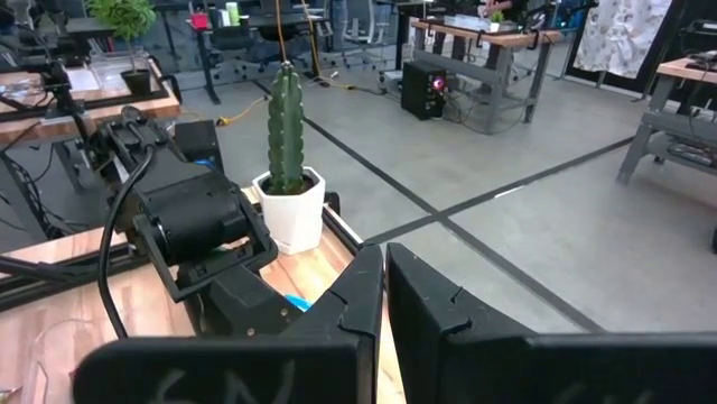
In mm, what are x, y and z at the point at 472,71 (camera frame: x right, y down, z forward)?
(1063, -1167, 3346)

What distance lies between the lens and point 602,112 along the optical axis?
3.863 metres

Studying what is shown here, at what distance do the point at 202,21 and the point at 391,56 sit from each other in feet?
8.489

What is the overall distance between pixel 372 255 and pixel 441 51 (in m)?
4.020

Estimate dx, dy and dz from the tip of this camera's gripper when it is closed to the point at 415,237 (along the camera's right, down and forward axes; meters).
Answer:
(0.333, 0.209, 2.037)

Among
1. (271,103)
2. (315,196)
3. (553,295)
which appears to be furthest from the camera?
(553,295)

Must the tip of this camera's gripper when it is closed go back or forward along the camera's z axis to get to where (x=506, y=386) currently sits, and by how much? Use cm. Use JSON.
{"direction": "back", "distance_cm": 6.7}

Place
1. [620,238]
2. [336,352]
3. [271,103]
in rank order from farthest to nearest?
[620,238]
[271,103]
[336,352]

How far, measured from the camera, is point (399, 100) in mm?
4241

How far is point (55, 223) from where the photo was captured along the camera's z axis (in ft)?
5.291

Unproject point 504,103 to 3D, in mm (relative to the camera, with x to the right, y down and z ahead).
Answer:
(1425, -909, 3500)

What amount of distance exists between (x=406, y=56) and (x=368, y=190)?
9.401 feet

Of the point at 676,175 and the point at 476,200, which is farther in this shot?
the point at 676,175

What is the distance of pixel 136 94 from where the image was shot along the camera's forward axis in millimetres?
1613

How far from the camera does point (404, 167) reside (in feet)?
9.378

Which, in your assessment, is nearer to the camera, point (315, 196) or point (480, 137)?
point (315, 196)

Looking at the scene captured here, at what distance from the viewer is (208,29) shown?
3.857 m

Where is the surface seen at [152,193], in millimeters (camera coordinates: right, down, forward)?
(-149, -4, 266)

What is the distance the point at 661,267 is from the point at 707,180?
131.9cm

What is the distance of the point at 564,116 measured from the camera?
12.405ft

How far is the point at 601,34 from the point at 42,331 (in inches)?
213.82

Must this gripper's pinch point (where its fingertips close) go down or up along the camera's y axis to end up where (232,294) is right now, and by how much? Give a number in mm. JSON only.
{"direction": "down", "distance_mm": 43}

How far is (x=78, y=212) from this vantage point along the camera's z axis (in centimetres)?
215.2

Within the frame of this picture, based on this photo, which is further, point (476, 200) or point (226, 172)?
point (226, 172)

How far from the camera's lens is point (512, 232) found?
7.161ft

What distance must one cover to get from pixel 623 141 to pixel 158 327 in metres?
3.862

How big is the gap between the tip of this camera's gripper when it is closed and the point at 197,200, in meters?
0.205
